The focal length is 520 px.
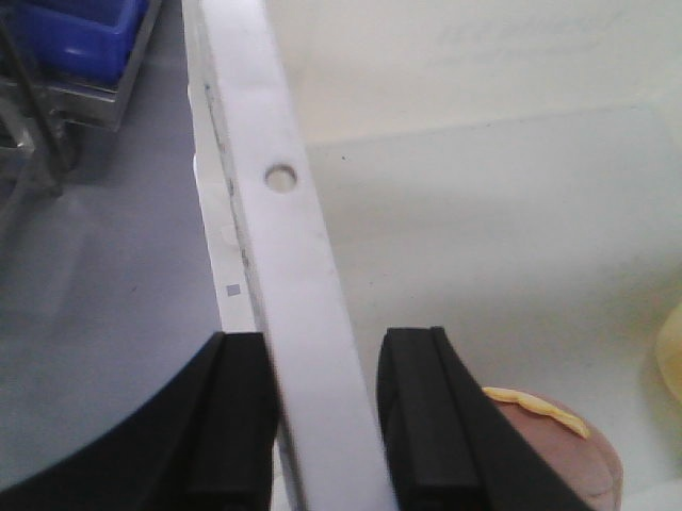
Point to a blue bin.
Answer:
(75, 36)

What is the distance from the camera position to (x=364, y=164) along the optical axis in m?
0.332

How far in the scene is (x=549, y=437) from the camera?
1.009 feet

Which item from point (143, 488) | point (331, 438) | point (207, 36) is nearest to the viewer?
point (143, 488)

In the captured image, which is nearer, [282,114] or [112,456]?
[112,456]

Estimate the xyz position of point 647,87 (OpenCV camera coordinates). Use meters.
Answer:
(0.236, -0.107, 0.391)

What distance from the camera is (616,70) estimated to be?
15.25 inches

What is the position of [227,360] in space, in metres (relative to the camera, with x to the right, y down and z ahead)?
(-0.018, 0.023, 0.095)

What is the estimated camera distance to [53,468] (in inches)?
2.61

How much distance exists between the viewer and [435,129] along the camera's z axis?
1.033ft

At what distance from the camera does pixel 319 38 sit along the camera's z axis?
28.8cm

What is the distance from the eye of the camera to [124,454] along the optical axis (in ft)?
0.222

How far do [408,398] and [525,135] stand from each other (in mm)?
315

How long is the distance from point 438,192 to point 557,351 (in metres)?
0.120

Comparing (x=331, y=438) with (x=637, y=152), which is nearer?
(x=331, y=438)

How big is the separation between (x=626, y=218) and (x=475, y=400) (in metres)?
0.357

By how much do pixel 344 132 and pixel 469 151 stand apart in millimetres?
92

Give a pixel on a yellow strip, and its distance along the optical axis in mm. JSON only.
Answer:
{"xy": [548, 410], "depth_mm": 318}

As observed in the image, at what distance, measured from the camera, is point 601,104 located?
1.276 ft
